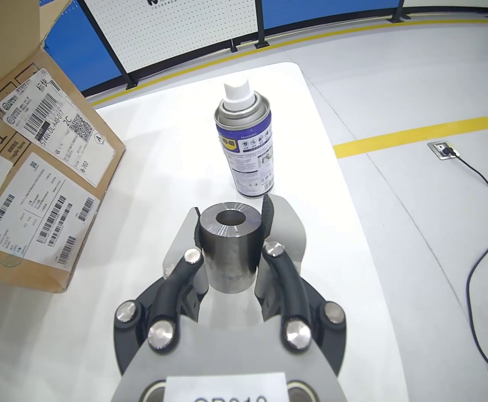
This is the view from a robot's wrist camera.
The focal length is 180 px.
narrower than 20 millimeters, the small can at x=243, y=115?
Nope
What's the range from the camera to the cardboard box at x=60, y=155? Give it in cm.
Roughly 20.2 centimeters.
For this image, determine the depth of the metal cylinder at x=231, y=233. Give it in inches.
About 3.7 inches.
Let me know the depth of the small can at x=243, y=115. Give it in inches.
About 5.1 inches.
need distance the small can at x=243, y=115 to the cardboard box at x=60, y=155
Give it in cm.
My estimate is 22.0 centimeters.
